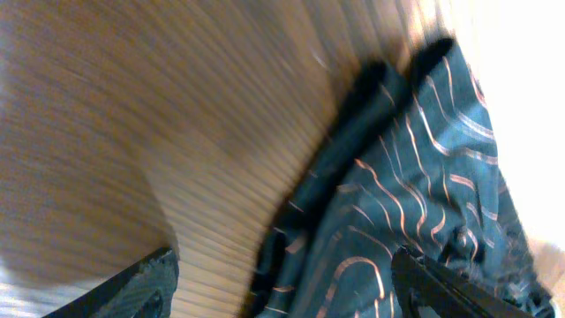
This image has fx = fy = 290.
Please tell me the depth of the spot at (199, 14) as seen from the camera.
1) 6 in
2) 12 in
3) 3 in
3) 3 in
What's the depth of the spot at (494, 260) in this frame?
1) 11 in
2) 7 in
3) 18 in
1) 11 in
For my depth test, please say which of the spot at (56, 147) and the spot at (548, 245) is the farther object.
1) the spot at (56, 147)
2) the spot at (548, 245)
2) the spot at (548, 245)
Estimate depth: the spot at (191, 34).
1) 2 in
2) 3 in
2) 3 in
Between the spot at (286, 272) and the spot at (302, 53), what's closest to the camera?
1) the spot at (302, 53)
2) the spot at (286, 272)
1) the spot at (302, 53)
Estimate how far the spot at (199, 14) lies from the spot at (56, 147) in the physical scene.
2 in
What's the 3D distance the spot at (302, 53) to the spot at (286, 272)?
1) 3 in
2) 6 in
1) 3 in
